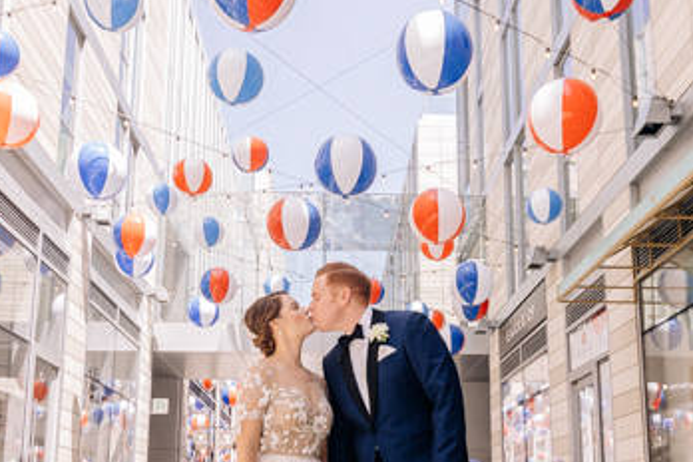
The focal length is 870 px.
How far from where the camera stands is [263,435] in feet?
10.3

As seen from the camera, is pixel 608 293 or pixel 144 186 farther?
pixel 144 186

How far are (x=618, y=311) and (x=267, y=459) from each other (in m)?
10.1

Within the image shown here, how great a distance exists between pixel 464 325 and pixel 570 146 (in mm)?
14585

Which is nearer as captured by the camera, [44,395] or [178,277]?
[44,395]

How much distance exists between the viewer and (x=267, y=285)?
1916 cm

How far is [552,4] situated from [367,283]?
14250 millimetres

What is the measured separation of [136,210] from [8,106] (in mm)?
10389

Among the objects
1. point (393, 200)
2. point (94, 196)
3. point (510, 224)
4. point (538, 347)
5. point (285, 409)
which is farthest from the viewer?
point (393, 200)

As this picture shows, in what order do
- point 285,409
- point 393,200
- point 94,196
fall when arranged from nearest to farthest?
point 285,409, point 94,196, point 393,200

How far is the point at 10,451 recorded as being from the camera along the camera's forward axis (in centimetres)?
1090

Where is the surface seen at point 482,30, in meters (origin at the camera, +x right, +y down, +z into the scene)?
(3.50, -5.11, 23.52)

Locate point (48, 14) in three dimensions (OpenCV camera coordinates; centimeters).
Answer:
(-426, -305, 1268)

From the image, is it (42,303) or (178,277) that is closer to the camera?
(42,303)

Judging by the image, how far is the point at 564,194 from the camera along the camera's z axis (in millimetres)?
15241

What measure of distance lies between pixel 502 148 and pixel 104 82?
30.9ft

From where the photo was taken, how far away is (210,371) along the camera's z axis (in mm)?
22401

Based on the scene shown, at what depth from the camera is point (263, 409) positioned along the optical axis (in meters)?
3.14

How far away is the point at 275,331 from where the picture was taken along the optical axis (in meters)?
3.30

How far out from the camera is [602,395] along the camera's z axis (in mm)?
13261

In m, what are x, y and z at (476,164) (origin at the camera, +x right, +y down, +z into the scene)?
(3.51, -1.75, 24.23)

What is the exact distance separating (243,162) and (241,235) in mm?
11311

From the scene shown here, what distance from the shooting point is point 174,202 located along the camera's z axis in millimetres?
14392
